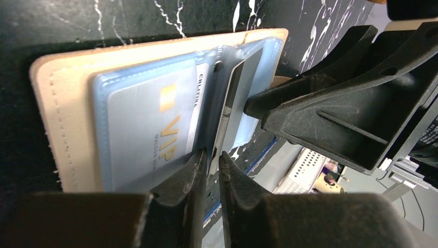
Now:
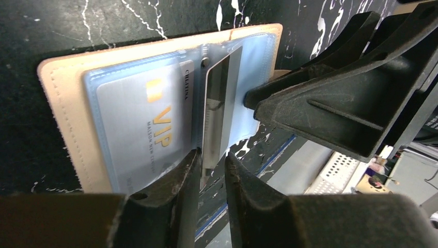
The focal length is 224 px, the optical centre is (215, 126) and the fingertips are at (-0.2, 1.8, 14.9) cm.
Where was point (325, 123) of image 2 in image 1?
[330, 134]
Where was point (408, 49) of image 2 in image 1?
[417, 66]
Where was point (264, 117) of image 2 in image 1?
[272, 127]
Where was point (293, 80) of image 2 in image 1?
[296, 89]
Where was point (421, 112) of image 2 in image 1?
[419, 127]
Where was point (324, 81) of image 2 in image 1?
[335, 93]
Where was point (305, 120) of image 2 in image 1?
[312, 131]
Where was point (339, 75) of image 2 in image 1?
[351, 87]
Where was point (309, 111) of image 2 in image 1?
[317, 123]
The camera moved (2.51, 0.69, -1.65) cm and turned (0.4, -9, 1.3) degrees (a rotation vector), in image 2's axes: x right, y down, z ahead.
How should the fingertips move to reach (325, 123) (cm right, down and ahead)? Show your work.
Same point in image 1: (330, 134)
Lens distortion: small
Corrected for the turn = (330, 134) rotated by (-0.4, 9, -1.3) degrees = (379, 133)
Shift in x = 379 - 325 = 54 px
Pixels from centre = 379 - 215 = 164 px
Depth = (focal length · move right - pixels from centre · move ahead) / shift = (224 · 2.51 - 164 · (-1.65)) / 54 = (562.24 - (-270.6)) / 54 = 832.84 / 54 = 15.4 cm
Right of the camera = (x - centre x) · depth / focal length = (325 - 215) · 15.4 / 224 = 7.6 cm
Down from the camera = (y - centre y) · depth / focal length = (123 - 126) · 15.4 / 224 = -0.2 cm
Offset = (right, down, depth) - fingertips = (7.6, -0.2, 15.4) - (-0.2, 1.8, 14.9) = (7.8, -2.0, 0.5) cm
Between the fingers? no
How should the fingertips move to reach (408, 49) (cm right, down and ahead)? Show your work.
Same point in image 1: (417, 66)
Lens distortion: small
Corrected for the turn = (417, 66) rotated by (-0.4, 9, -1.3) degrees = (490, 51)
Shift in x = 490 - 408 = 82 px
Pixels from centre = 490 - 215 = 275 px
Depth = (focal length · move right - pixels from centre · move ahead) / shift = (224 · 2.51 - 275 · (-1.65)) / 82 = (562.24 - (-453.75)) / 82 = 1015.99 / 82 = 12.4 cm
Right of the camera ≈ 10.9 cm
Down from the camera ≈ -4.3 cm
Offset = (right, down, depth) - fingertips = (10.9, -4.3, 12.4) - (-0.2, 1.8, 14.9) = (11.1, -6.1, -2.5) cm
Between the fingers? no
